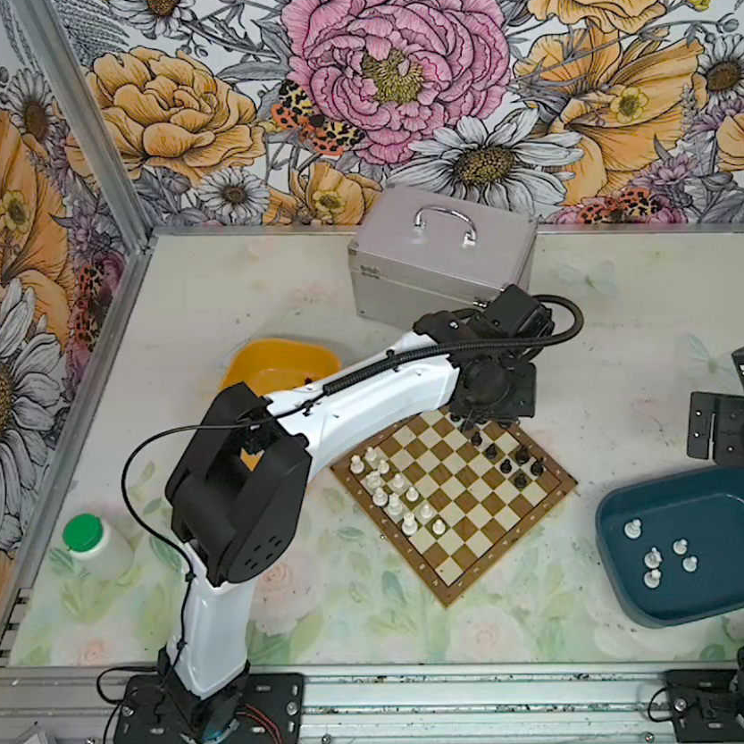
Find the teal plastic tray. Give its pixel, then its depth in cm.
(674, 552), 86.4 cm
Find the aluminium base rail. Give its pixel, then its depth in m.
(584, 706), 0.768 m
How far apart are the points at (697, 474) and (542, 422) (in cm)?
22.0
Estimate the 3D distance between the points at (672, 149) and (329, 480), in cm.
78.4
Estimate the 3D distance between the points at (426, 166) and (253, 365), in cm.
45.4
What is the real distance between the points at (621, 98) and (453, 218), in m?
0.350
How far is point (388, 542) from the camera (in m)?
0.867
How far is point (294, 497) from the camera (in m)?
0.497
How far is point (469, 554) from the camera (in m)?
0.853
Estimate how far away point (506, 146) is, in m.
1.155
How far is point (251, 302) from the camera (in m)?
1.143
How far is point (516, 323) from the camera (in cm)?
70.3
